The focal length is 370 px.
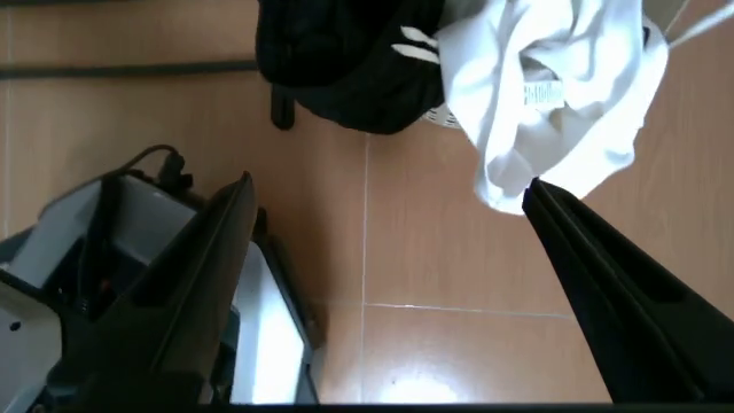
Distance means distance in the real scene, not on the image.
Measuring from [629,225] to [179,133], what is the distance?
0.873 meters

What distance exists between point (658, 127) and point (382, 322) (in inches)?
23.46

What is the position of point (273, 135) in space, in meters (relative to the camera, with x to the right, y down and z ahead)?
(-0.187, -0.142, 0.738)

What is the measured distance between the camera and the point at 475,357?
2.227 ft

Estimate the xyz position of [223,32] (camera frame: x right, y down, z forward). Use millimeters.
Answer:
(-298, -361, 760)

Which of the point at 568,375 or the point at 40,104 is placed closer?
the point at 568,375

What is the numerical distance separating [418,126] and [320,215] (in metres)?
0.249

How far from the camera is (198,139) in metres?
0.760

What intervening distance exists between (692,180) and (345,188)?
0.601m

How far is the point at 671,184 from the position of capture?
2.081 ft

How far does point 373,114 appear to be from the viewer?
36.7 centimetres

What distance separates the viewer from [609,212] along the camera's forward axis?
64.8cm

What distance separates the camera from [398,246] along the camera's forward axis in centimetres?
69.6

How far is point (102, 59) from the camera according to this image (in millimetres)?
799

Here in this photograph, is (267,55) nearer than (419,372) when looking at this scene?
Yes

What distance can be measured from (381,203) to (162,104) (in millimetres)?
508

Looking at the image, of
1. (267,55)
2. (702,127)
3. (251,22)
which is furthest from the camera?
(251,22)

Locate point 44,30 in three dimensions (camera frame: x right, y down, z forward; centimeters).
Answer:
(-72.7, -39.8, 82.2)

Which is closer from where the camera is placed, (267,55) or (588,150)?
(588,150)

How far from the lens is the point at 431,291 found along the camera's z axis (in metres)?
0.687

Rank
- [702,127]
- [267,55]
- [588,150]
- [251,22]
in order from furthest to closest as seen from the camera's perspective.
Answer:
[251,22], [702,127], [267,55], [588,150]

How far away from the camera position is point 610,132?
302mm

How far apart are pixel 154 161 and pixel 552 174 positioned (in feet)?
2.497
